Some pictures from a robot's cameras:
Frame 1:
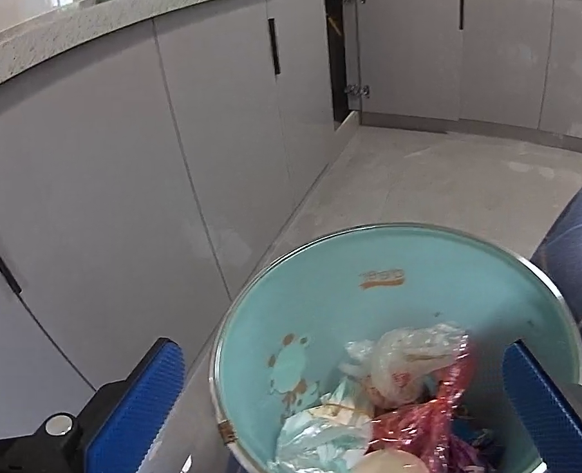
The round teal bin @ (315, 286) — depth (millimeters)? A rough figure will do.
It's about 312 millimetres away.
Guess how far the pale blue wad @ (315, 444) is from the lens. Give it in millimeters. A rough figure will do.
Roughly 255 millimetres.
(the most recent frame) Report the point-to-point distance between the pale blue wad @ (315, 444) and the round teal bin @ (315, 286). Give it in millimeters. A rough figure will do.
It's about 122 millimetres.
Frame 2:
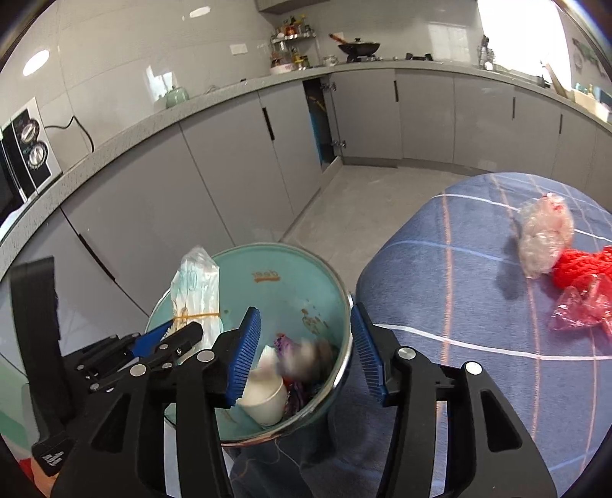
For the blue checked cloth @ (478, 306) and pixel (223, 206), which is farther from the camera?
My answer is pixel (223, 206).
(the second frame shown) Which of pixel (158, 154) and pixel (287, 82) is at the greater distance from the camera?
That's pixel (287, 82).
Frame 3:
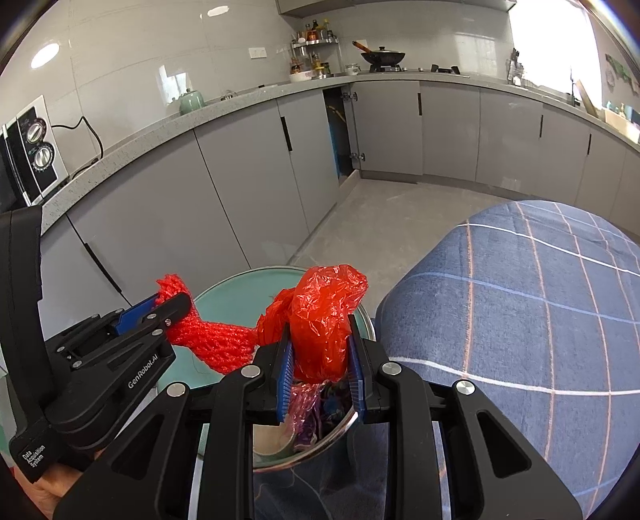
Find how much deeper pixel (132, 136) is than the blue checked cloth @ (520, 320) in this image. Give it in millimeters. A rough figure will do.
That's about 618 millimetres.
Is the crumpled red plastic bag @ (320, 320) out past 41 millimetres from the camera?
Yes.
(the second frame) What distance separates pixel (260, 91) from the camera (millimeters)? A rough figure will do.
Its depth is about 774 millimetres.
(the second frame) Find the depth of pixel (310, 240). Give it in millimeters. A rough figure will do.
Pixel (310, 240) sits about 1193 millimetres away.
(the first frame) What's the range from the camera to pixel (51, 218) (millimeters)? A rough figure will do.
It's about 468 millimetres away.
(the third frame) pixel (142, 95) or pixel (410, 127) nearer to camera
It looks like pixel (142, 95) is nearer.
